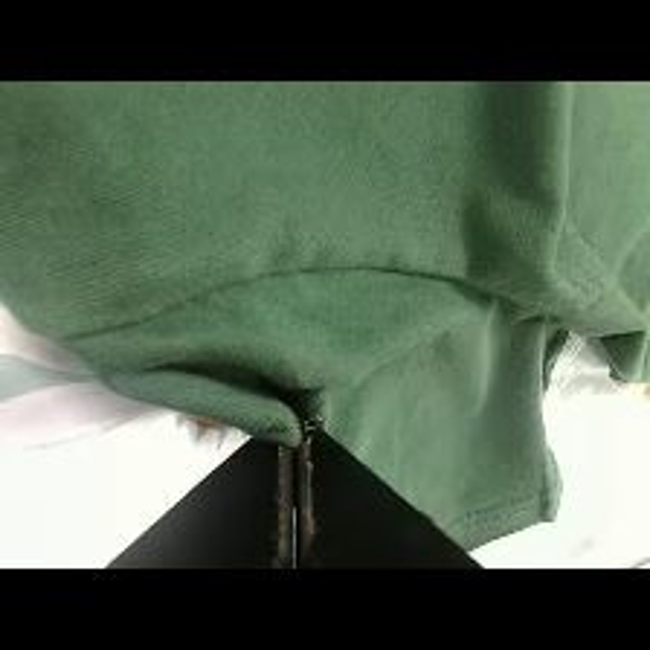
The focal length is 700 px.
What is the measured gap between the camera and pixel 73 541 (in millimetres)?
156

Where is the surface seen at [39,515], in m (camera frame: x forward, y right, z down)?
(0.148, -0.056, 0.038)

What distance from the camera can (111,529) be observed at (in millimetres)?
162

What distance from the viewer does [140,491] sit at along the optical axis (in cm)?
16.3

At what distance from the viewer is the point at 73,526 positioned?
0.507ft

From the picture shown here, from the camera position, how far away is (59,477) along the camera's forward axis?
0.480 ft

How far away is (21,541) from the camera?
5.81 inches

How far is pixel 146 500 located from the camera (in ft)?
0.541

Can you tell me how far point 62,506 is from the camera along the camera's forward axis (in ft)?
0.493

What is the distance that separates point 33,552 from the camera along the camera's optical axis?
0.494 feet
